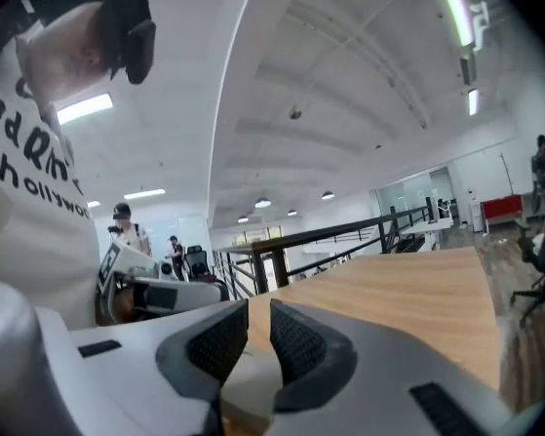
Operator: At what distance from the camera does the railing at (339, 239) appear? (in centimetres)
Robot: 627.6
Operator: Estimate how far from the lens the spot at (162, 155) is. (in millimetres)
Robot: 2949
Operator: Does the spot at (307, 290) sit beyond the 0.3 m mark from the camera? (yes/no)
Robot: yes
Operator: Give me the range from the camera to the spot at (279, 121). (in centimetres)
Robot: 297.6
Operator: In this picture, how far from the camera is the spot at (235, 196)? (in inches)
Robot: 213.0
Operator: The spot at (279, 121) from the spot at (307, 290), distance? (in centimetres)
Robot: 339.3
